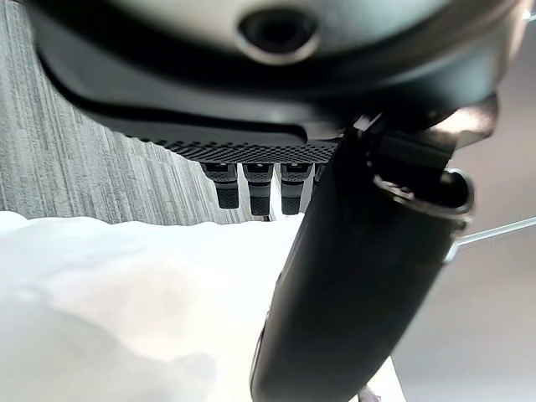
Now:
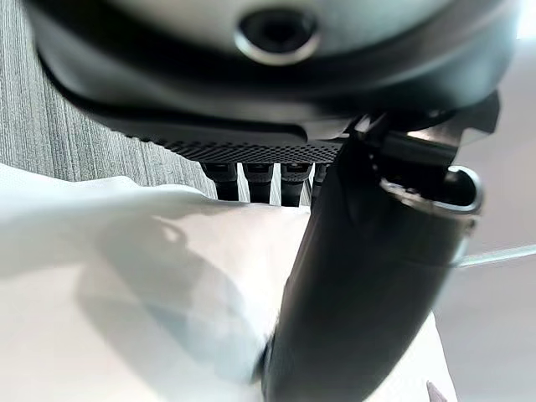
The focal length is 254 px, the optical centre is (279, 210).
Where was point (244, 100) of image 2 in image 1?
on the gripper
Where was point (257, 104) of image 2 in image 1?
on the gripper
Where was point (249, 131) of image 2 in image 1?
on the gripper
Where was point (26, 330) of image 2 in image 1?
out of view
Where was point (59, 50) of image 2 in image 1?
on the gripper
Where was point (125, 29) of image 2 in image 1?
on the gripper
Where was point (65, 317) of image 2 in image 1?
out of view
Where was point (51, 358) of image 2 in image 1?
out of view
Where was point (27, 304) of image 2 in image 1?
out of view
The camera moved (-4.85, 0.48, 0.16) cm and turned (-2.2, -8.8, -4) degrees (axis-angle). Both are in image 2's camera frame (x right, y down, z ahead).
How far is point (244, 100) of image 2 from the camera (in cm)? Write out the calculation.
Same point in image 1: it moves with the camera, so can't triangulate
Estimated depth: about 5.3 cm
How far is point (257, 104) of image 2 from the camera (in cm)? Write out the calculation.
Same point in image 1: it moves with the camera, so can't triangulate
Estimated depth: about 5.3 cm
